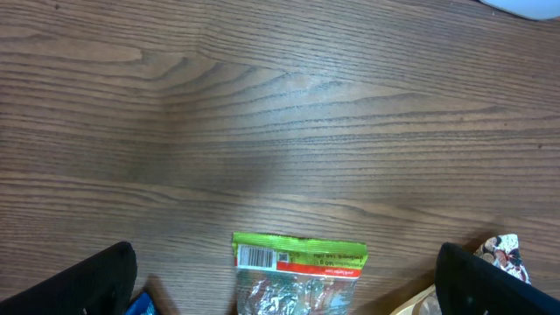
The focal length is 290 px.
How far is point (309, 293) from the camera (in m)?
0.279
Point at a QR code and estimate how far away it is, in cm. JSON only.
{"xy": [283, 255], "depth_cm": 28.1}
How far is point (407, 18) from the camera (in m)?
0.276
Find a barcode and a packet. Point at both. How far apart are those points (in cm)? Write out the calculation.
Barcode: at (255, 257), depth ≈ 27.5 cm
Packet: at (298, 272), depth ≈ 27.3 cm
Gap across the image ≈ 4.4 cm
Depth gap = 27.5 - 27.3 = 0.2 cm
Total distance = √(gap across the image² + depth gap²) = √(4.4² + 0.2²) = 4.4 cm
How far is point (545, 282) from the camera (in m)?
0.349
